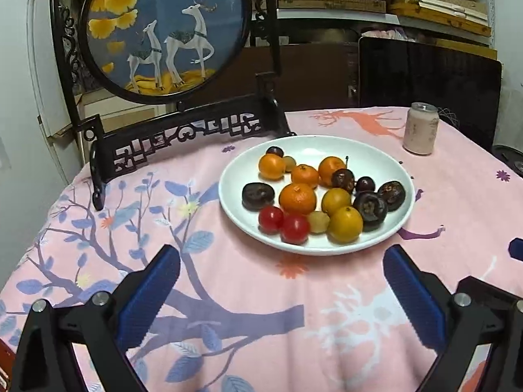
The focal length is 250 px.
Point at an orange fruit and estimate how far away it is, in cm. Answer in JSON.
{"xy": [297, 197], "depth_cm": 28.5}
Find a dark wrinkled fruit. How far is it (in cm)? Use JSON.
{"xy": [256, 194], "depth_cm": 30.7}
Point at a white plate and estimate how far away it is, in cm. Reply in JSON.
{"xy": [368, 160], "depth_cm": 38.2}
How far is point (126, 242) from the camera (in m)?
0.272
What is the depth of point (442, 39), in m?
1.004
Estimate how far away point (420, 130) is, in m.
0.407
